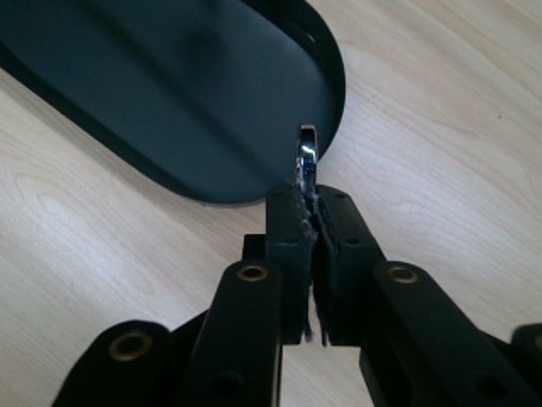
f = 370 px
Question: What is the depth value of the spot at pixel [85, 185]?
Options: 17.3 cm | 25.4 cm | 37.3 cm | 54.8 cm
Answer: 25.4 cm

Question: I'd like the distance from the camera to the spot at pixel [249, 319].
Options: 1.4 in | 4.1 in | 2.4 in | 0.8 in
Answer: 2.4 in

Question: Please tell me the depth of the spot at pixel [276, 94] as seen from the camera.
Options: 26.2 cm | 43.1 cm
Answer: 26.2 cm

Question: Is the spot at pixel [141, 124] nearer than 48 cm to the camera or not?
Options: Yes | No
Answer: Yes

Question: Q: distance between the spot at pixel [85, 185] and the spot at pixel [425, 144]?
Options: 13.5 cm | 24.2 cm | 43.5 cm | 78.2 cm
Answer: 24.2 cm

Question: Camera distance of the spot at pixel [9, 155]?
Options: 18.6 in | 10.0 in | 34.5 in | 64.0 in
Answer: 10.0 in

